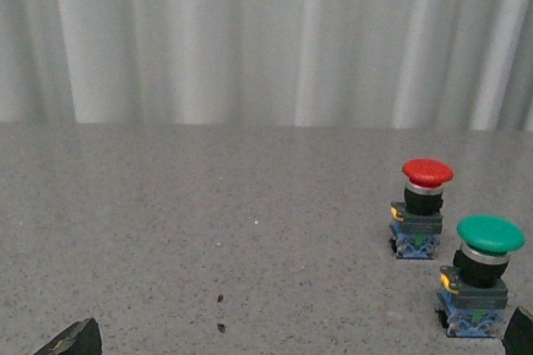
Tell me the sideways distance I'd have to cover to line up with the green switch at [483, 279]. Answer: 13.7 centimetres right
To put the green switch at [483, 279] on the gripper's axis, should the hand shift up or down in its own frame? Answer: down
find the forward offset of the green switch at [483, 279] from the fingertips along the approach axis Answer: approx. 16.8 centimetres
